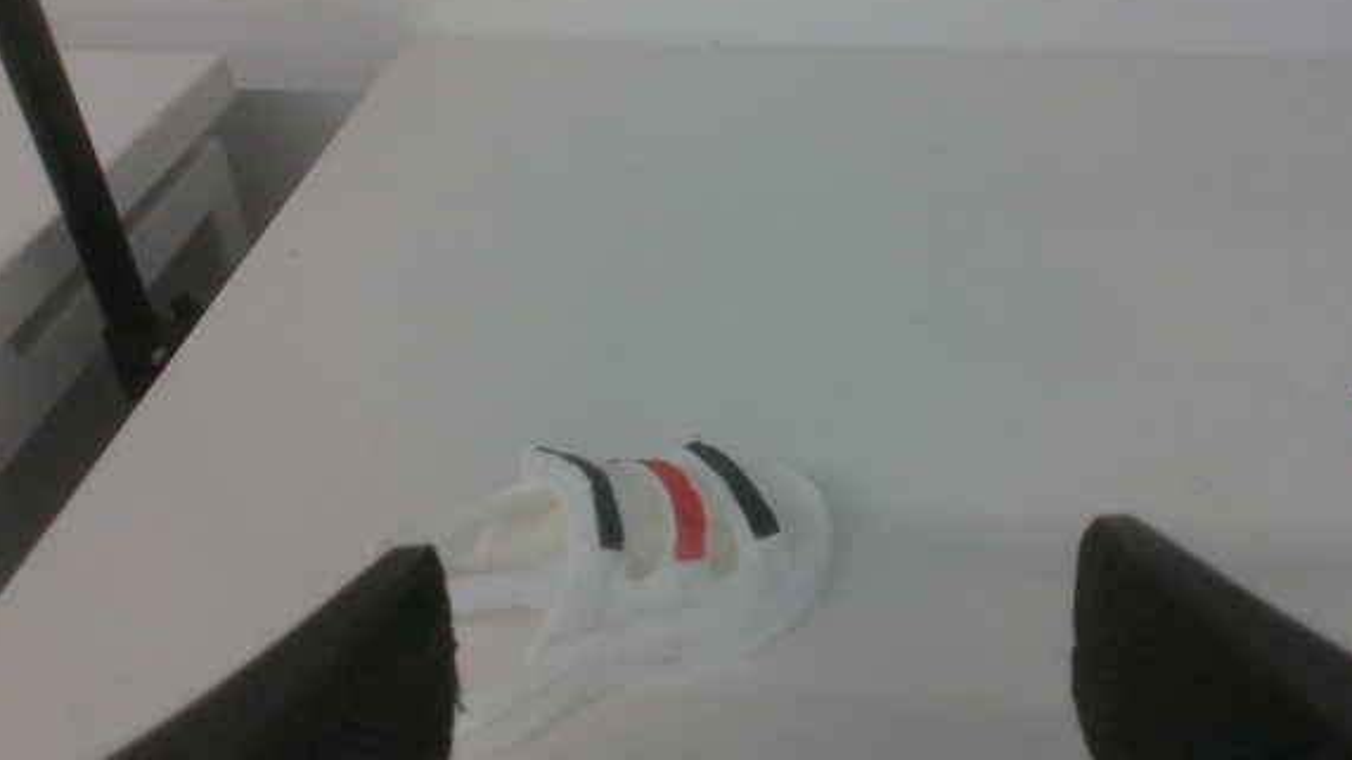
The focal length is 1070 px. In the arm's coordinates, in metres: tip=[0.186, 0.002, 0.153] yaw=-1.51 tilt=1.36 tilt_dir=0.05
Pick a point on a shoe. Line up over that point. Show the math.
Shoe: pixel (657, 559)
Where the gripper would land: below the picture
Gap right in the picture: about -0.022 m
Gap up in the picture: about 0.103 m
Picture right, in the arm's axes = (cos(yaw), sin(yaw)) = (cos(-1.51), sin(-1.51)) = (0.061, -0.998)
Picture up, in the arm's axes = (-sin(yaw), cos(yaw)) = (0.998, 0.061)
Move = gap right * picture right + gap up * picture up = -0.022 * (0.061, -0.998) + 0.103 * (0.998, 0.061) = (0.101, 0.028) m
Target = tip + move = (0.186, 0.002) + (0.101, 0.028) = (0.287, 0.030) m
Distance to move = sqrt(0.101^2 + 0.028^2) = 0.105 m
Already lined up (within 0.02 m)? 0.105 >= 0.02, so no
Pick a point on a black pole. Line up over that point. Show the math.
Black pole: pixel (74, 155)
Where the gripper would land: below the picture
Gap right in the picture: about -0.258 m
Gap up in the picture: about 0.312 m
Picture right, in the arm's axes = (cos(yaw), sin(yaw)) = (cos(-1.51), sin(-1.51)) = (0.061, -0.998)
Picture up, in the arm's axes = (-sin(yaw), cos(yaw)) = (0.998, 0.061)
Move = gap right * picture right + gap up * picture up = -0.258 * (0.061, -0.998) + 0.312 * (0.998, 0.061) = (0.296, 0.277) m
Target = tip + move = (0.186, 0.002) + (0.296, 0.277) = (0.482, 0.279) m
Distance to move = sqrt(0.296^2 + 0.277^2) = 0.405 m
Already lined up (within 0.02 m)? 0.405 >= 0.02, so no
